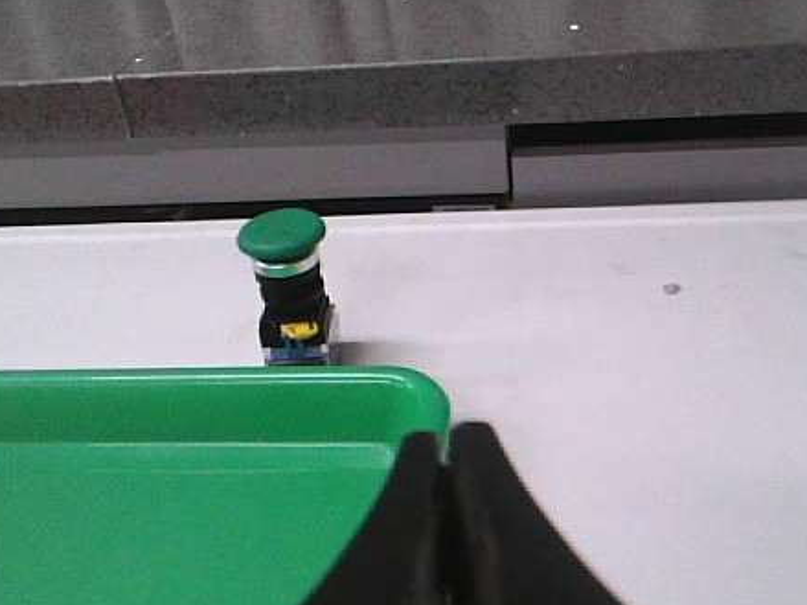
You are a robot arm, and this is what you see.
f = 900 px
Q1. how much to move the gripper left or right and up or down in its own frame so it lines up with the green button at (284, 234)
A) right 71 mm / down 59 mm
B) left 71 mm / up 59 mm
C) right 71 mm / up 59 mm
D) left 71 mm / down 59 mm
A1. D

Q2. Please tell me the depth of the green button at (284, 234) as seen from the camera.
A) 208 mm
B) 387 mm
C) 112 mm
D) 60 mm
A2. B

